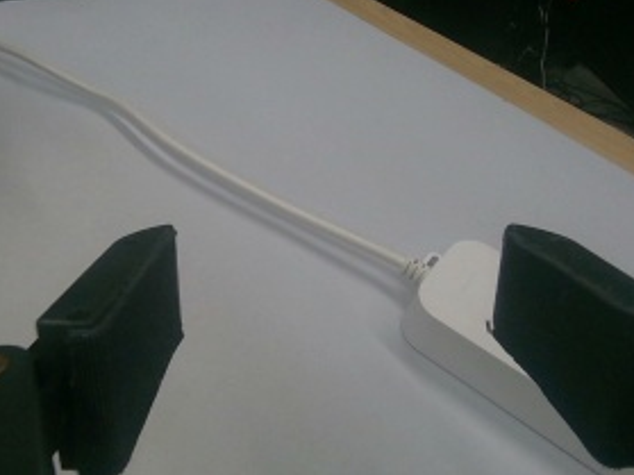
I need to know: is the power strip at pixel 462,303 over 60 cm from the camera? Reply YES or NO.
NO.

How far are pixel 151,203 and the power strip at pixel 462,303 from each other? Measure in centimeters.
The distance is about 19.9 cm.

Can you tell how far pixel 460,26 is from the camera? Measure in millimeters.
It's about 1944 mm away.

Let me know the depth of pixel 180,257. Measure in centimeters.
Depth: 28.8 cm.

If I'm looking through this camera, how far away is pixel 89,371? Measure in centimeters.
6.3 cm, roughly.

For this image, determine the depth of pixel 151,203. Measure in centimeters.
Maybe 31.5 cm.

